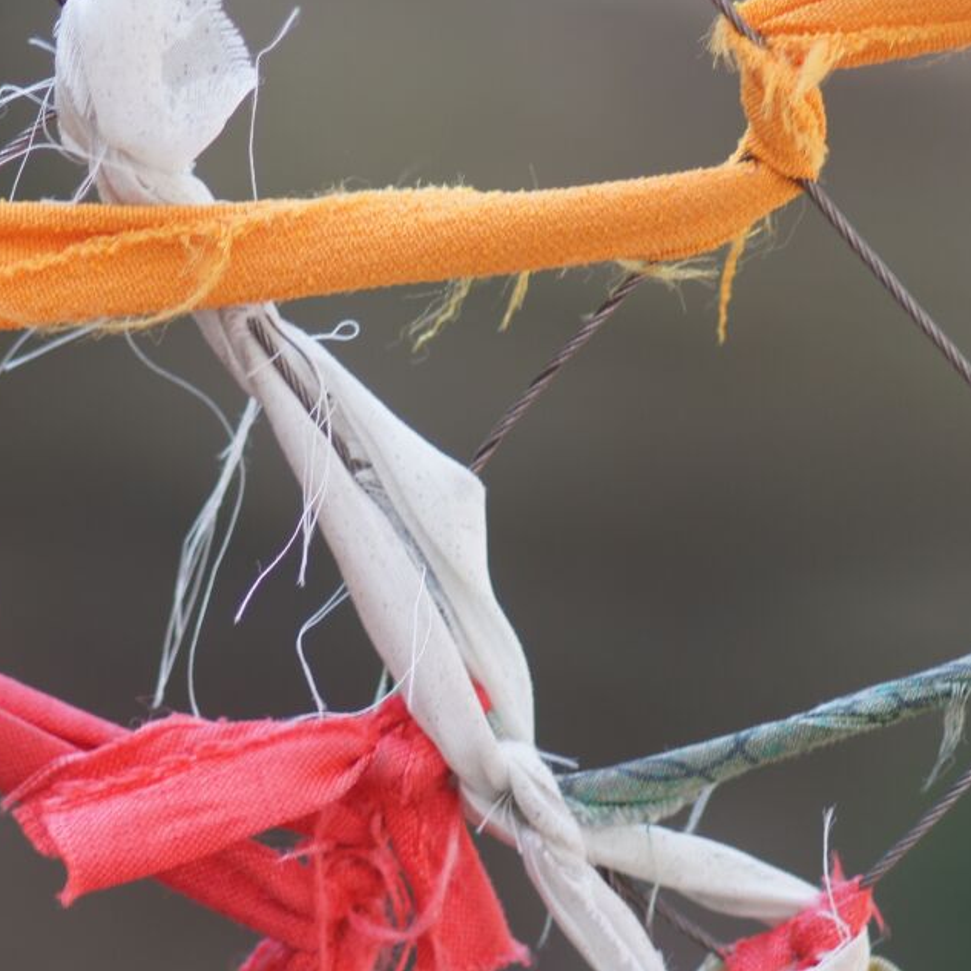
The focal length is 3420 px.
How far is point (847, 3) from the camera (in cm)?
46.5
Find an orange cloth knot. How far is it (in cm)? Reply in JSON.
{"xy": [781, 100], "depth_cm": 46.3}
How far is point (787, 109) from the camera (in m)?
0.46
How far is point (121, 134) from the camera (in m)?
0.46
